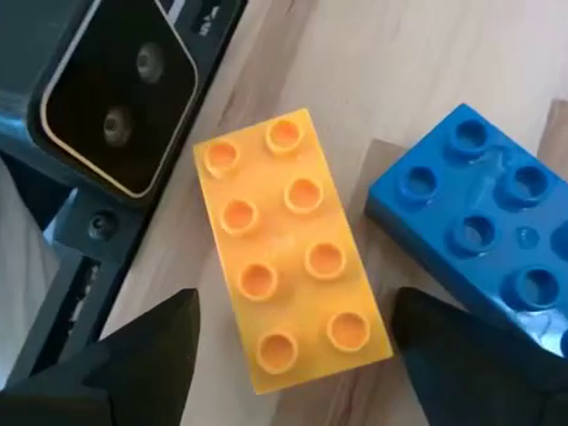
The blue block sits 2.0 in from the gripper's fingertips.
